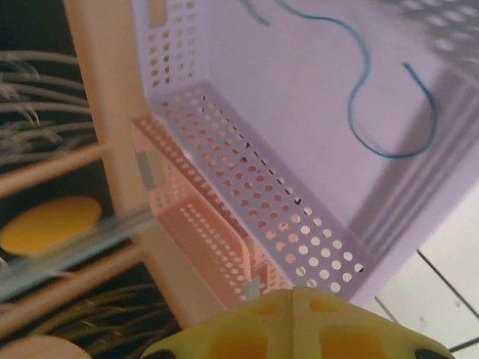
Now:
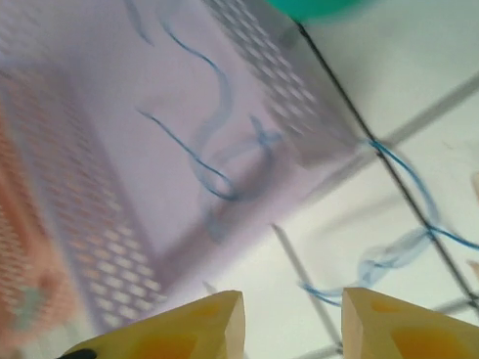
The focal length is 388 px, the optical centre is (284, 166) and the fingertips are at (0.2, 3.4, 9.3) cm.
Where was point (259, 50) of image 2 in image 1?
out of view
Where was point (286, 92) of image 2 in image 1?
[443, 19]
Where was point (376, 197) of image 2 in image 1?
out of view
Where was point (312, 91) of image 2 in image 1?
[470, 3]
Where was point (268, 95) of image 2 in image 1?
[424, 32]
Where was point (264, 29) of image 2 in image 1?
out of view
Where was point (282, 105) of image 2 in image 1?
[445, 37]
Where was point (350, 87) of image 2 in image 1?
out of view
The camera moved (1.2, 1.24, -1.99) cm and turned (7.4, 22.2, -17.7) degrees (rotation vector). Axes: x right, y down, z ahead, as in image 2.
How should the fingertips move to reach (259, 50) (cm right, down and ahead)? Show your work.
Match in image 1: out of view, so can't triangulate
Estimated depth ~ 22.6 cm
Right of the camera = (x - centre x) * depth / focal length = (259 - 284) * 22.6 / 388 = -1.5 cm
Down from the camera = (y - centre y) * depth / focal length = (50 - 166) * 22.6 / 388 = -6.8 cm
Offset = (right, down, depth) - fingertips = (-1.5, -6.8, 22.6) - (0.2, 3.4, 9.3) = (-1.7, -10.2, 13.3) cm
If I closed now, would that point be between the fingertips? no
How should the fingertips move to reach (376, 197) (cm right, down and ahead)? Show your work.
Match in image 1: out of view, so can't triangulate
Estimated depth ~ 24.3 cm
Right of the camera = (x - centre x) * depth / focal length = (376 - 284) * 24.3 / 388 = 5.8 cm
Down from the camera = (y - centre y) * depth / focal length = (197 - 166) * 24.3 / 388 = 1.9 cm
Offset = (right, down, depth) - fingertips = (5.8, 1.9, 24.3) - (0.2, 3.4, 9.3) = (5.6, -1.5, 15.0) cm
If I closed now, would that point be between the fingertips? no
